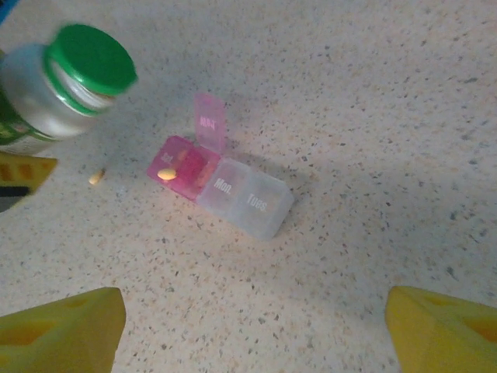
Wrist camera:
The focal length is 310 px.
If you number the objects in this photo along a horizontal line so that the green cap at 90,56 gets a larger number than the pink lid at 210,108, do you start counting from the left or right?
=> Right
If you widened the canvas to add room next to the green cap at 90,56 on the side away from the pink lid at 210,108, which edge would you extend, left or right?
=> Left
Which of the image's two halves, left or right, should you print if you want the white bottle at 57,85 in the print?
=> Left
